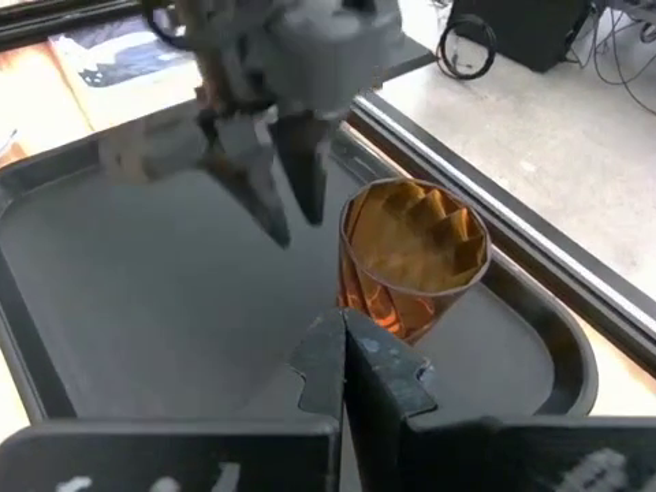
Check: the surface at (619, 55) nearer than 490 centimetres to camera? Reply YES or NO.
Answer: YES
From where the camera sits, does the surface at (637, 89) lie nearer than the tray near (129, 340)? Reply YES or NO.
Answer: NO
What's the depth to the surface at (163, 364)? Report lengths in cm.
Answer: About 32.2 centimetres
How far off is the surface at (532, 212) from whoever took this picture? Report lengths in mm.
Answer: About 1735 millimetres
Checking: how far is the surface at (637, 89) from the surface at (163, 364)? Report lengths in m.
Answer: About 2.834 metres
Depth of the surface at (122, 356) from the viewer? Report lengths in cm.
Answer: About 32.2 centimetres
